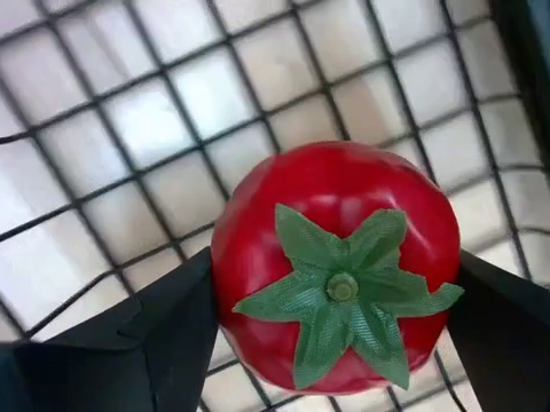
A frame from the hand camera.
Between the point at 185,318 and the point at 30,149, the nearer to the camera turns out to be the point at 185,318.
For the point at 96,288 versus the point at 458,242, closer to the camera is the point at 458,242.
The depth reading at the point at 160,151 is 13.9cm.
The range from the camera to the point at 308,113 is 13.7cm.
